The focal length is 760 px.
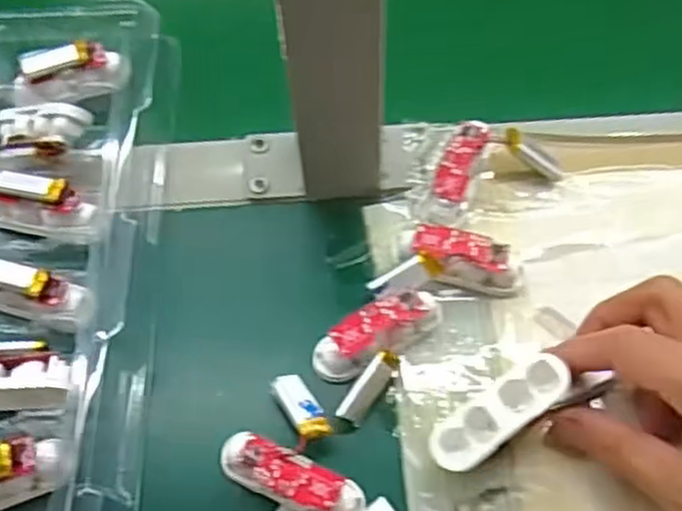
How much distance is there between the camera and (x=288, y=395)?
12.90 inches

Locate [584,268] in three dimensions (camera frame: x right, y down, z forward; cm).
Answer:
(11.8, 0.7, 36.7)

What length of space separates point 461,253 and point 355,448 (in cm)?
10.1

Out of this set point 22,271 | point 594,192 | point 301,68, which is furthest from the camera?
point 594,192

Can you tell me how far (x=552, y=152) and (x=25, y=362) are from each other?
10.96 inches

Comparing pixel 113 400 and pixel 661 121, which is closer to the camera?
pixel 113 400

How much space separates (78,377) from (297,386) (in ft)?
0.300

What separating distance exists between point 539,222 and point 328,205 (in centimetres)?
10.7

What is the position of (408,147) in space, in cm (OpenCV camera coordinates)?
(3.6, -5.7, 40.2)

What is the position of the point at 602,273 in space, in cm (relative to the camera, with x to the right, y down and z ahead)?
(12.6, 0.9, 36.5)

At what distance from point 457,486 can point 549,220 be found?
0.460ft

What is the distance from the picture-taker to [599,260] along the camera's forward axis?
1.212 feet

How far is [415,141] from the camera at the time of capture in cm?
40.3

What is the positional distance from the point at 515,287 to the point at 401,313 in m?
0.059

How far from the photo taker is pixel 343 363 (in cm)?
34.2

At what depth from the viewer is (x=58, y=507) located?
0.291 m

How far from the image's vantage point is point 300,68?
12.25 inches

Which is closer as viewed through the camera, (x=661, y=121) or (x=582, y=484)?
(x=582, y=484)

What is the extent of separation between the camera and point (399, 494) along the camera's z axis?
32.1cm

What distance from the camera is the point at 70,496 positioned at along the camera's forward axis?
0.953 ft

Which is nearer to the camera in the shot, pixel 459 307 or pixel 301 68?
pixel 301 68

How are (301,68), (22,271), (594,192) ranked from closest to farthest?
(301,68)
(22,271)
(594,192)

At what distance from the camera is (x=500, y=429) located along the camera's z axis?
311mm
